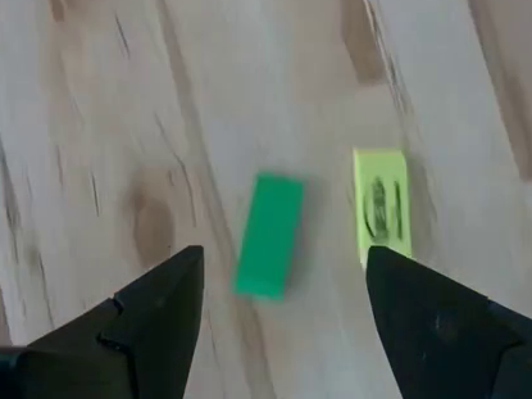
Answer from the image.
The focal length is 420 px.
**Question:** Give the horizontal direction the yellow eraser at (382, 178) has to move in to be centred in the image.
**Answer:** left

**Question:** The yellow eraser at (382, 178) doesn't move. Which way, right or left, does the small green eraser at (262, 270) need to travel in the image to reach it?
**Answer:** right

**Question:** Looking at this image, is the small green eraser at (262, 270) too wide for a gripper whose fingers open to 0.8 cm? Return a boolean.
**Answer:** True

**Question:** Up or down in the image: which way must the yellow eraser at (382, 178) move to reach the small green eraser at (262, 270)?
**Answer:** down

